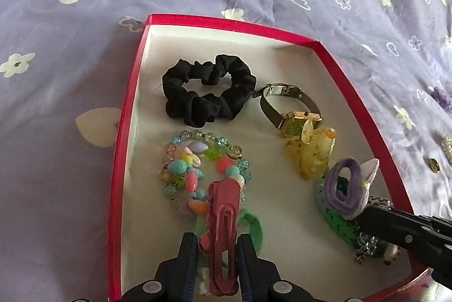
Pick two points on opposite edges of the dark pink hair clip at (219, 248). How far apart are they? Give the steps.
True size ≈ 5.7 cm
Opposite edges: (218, 296), (221, 179)
Apparent size = √((221 - 218)² + (296 - 179)²) = 117 px
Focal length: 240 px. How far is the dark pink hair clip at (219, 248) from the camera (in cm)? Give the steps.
Depth = focal length · true size / apparent size = 240 · 5.7 / 117 = 11.7 cm
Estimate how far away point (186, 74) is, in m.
0.178
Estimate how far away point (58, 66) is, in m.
0.178
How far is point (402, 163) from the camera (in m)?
0.214
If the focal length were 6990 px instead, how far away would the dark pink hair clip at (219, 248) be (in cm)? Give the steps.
Depth = focal length · true size / apparent size = 6990 · 5.7 / 117 = 340.5 cm
